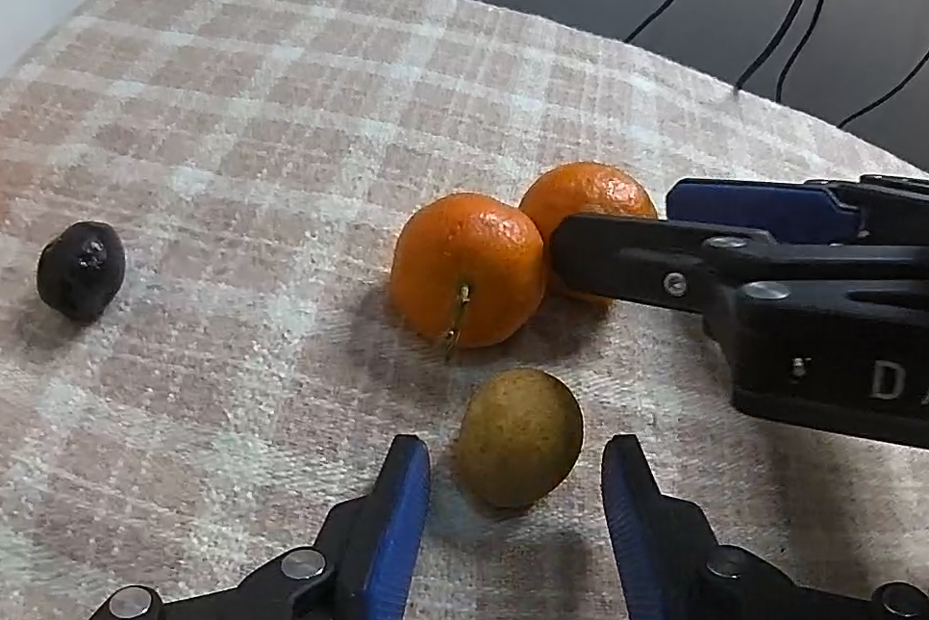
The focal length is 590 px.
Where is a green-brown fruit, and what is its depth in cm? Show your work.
Location: (519, 435)
Endpoints: (487, 503), (550, 375)
Size in pixels = √((550 − 487)² + (503 − 375)²) = 143 px
True size ≈ 3.0 cm
Depth = focal length × true size / size in pixels = 590 × 3.0 / 143 = 12.4 cm
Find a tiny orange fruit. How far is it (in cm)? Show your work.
Location: (466, 266)
Endpoints: (390, 270), (544, 270)
Size in pixels = 544 − 390 = 154 px
True size ≈ 3.6 cm
Depth = focal length × true size / size in pixels = 590 × 3.6 / 154 = 13.8 cm
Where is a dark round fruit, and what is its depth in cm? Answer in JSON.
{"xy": [82, 271], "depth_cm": 11.2}
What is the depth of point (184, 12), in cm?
20.2
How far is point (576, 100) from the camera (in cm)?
22.6
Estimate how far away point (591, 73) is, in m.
0.242
